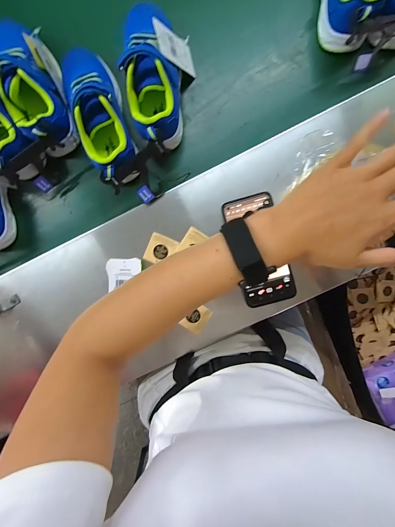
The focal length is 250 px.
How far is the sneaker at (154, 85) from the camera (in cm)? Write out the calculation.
Opposite edges: (138, 3), (168, 150)
True size across the line of sight ≈ 21.5 cm
Size in the image = √((168 − 138)² + (150 − 3)²) = 150 px
Distance from the camera = focal length × true size / size in the image = 250 × 21.5 / 150 = 35.8 cm
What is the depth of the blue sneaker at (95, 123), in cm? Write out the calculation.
Opposite edges: (71, 49), (113, 176)
True size across the line of sight ≈ 19.2 cm
Size in the image = √((113 − 71)² + (176 − 49)²) = 134 px
Distance from the camera = focal length × true size / size in the image = 250 × 19.2 / 134 = 35.8 cm
